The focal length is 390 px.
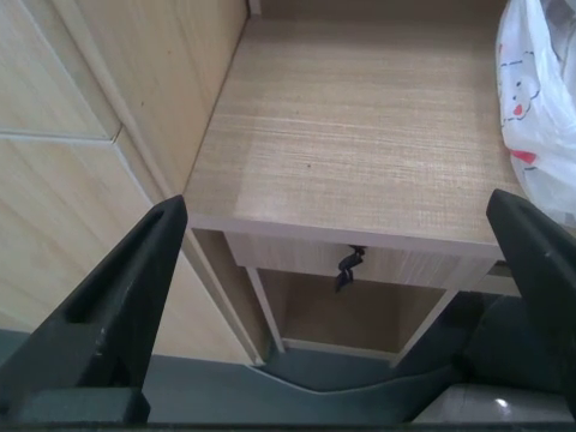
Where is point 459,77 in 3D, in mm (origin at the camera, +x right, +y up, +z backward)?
(187, 152, -424)

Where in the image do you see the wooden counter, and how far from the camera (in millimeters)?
[348, 108], 405 millimeters

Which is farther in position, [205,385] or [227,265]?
[205,385]

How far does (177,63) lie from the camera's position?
1.050ft

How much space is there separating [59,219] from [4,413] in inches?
13.11

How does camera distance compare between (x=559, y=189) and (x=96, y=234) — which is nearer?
(x=559, y=189)

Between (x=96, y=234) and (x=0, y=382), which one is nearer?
(x=0, y=382)

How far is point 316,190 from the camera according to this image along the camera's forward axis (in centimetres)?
35.2

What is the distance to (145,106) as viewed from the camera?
27.7cm

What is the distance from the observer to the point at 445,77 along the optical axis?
16.73 inches

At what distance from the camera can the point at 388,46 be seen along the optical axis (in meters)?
0.457

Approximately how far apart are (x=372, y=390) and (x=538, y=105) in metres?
0.737

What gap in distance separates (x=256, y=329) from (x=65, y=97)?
1.945ft

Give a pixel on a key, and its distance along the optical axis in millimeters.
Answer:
[348,267], 367 millimeters

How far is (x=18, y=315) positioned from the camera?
68.3cm

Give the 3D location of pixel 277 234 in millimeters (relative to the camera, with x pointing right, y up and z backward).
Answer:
(-10, -17, -352)

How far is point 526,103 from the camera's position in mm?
312

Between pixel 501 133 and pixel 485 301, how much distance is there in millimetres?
690

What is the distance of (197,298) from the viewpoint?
0.499 metres
